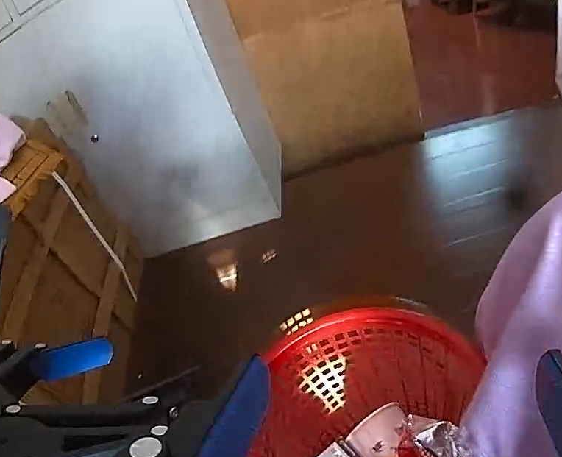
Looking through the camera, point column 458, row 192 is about 123 centimetres away.
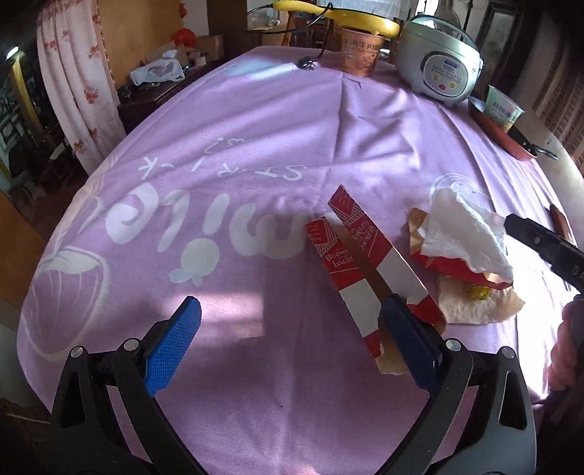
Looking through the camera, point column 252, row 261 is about 16 centimetres away.
